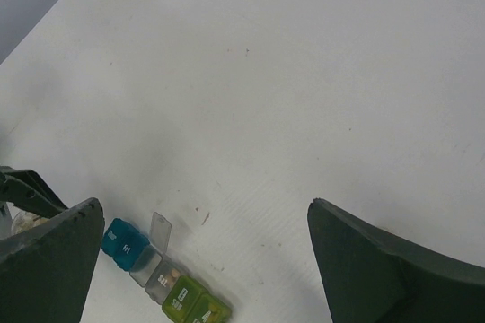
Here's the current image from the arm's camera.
Query: What's the camera's distance to the strip at (168, 276), in centimeters? Just the number.
Result: 34.8
Query: In which lateral direction, left or right, does the strip at (168, 276) sit relative to the gripper?
Result: left
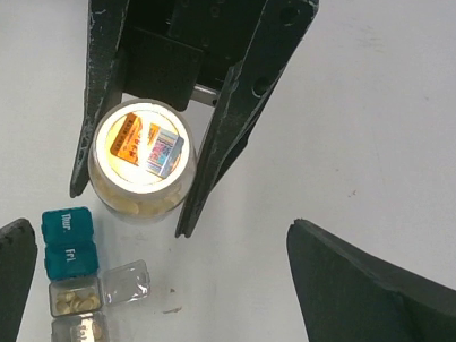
Query: What's the camera's distance to the bottle, in centimeters? Just the number.
Result: 16.9
Query: In which lateral direction, left or right, does the strip sit relative to the gripper?
Result: left
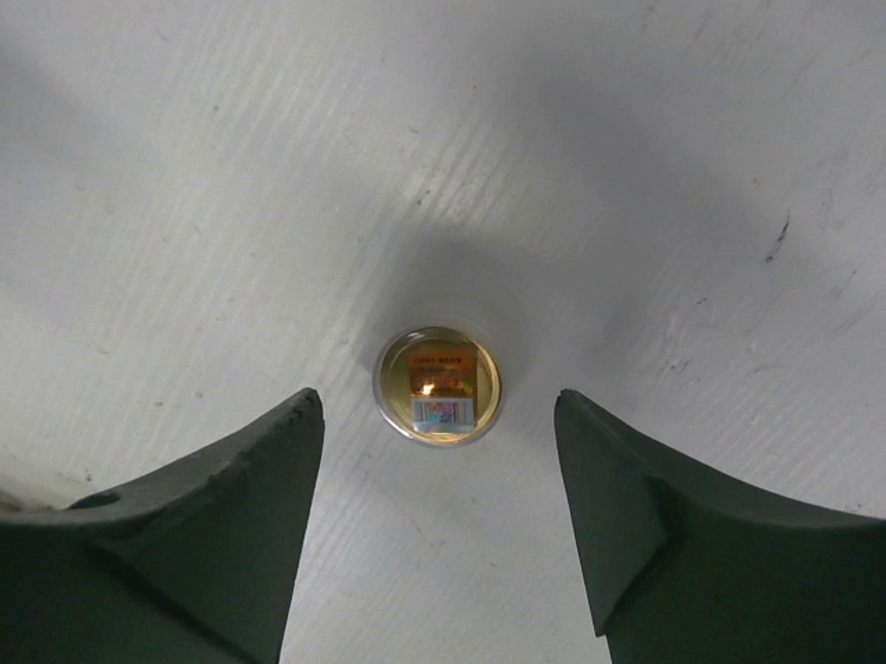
Query: What's the camera's distance to the cap at (438, 383), in centimeters? Just the number.
Result: 16.3
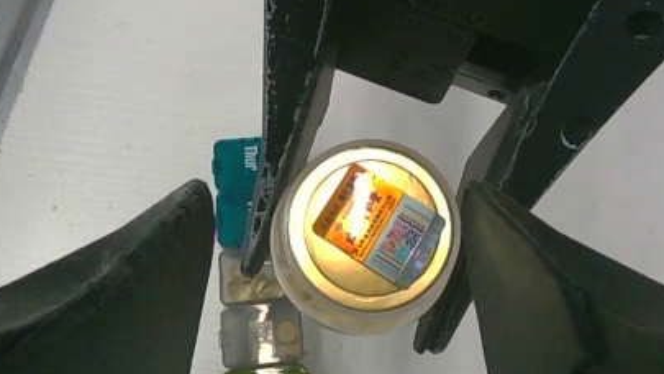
Query: What's the camera's distance to the cells, in centimeters? Just the number.
Result: 30.0
